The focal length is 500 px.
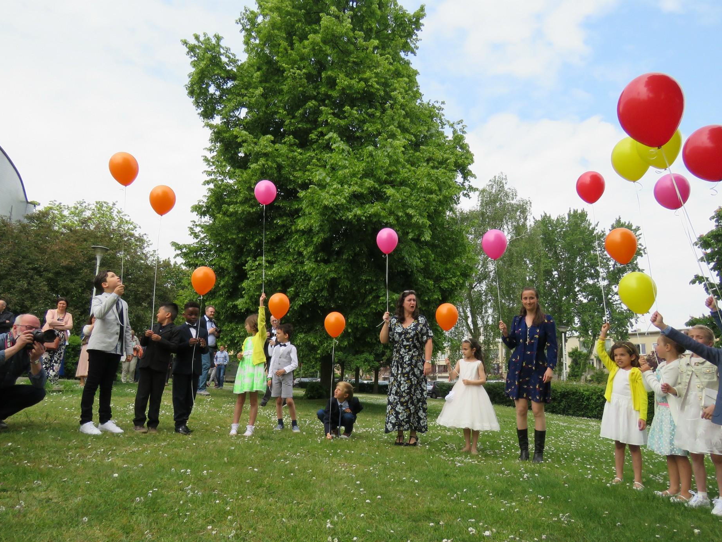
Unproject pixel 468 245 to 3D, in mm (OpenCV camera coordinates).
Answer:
(4090, -981, 18778)

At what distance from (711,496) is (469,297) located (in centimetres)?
3041

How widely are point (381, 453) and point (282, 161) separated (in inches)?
443

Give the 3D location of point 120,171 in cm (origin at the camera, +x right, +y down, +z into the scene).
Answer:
(-444, -185, 925)

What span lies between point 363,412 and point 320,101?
10906mm

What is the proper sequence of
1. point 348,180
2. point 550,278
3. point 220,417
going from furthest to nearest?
point 550,278 → point 348,180 → point 220,417

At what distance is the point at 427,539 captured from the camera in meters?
3.73

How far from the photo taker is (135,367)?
2081 cm

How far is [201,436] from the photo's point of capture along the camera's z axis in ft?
25.2

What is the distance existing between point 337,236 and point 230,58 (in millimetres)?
8972

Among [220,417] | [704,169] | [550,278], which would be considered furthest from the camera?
[550,278]

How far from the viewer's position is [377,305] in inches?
595

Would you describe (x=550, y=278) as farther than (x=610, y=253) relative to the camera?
Yes

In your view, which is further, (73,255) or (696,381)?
(73,255)

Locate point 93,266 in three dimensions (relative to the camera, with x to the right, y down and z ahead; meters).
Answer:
(-15.37, -0.27, 28.81)

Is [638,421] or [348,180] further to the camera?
[348,180]

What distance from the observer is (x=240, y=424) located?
961 cm

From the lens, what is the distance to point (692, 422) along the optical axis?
16.8ft

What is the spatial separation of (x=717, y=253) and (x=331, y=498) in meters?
29.3

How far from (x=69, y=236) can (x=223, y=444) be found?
2743cm

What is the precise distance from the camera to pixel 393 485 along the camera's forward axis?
5.14 meters

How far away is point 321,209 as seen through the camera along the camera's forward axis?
1423cm

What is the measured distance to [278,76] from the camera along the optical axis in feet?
58.9
